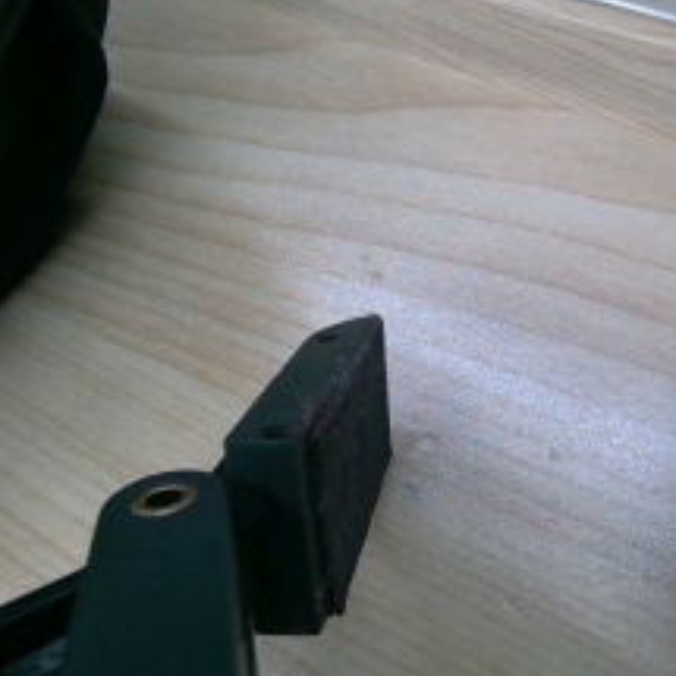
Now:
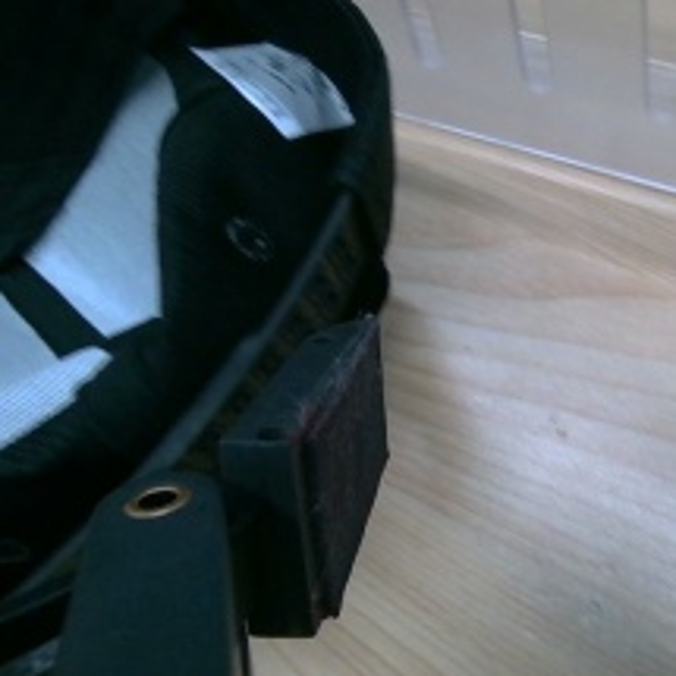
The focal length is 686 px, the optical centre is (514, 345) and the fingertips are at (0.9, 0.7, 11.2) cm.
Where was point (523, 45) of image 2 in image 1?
out of view
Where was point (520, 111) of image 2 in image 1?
out of view
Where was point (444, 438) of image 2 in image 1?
[216, 286]
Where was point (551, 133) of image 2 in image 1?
out of view
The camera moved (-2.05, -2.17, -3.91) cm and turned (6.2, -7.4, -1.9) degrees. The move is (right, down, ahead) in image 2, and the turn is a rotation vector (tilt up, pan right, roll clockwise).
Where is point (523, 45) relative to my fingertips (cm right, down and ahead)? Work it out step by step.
Match in image 1: out of view, so can't triangulate
Depth by eye: about 19.5 cm
Right of the camera = (x - centre x) * depth / focal length = (523 - 514) * 19.5 / 686 = 0.3 cm
Down from the camera = (y - centre y) * depth / focal length = (45 - 345) * 19.5 / 686 = -8.5 cm
From the fingertips = (right, down, depth) - fingertips = (0.3, -8.5, 19.5) - (0.9, 0.7, 11.2) = (-0.6, -9.2, 8.3) cm
Is that point where the fingertips would close? no
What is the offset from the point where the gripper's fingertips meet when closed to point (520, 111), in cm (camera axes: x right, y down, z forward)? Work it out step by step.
Match in image 1: out of view, so can't triangulate
Depth by eye: about 21.5 cm
Right of the camera = (x - centre x) * depth / focal length = (520 - 514) * 21.5 / 686 = 0.2 cm
Down from the camera = (y - centre y) * depth / focal length = (111 - 345) * 21.5 / 686 = -7.3 cm
From the fingertips = (right, down, depth) - fingertips = (0.2, -7.3, 21.5) - (0.9, 0.7, 11.2) = (-0.7, -8.0, 10.3) cm
Is that point where the fingertips would close? no
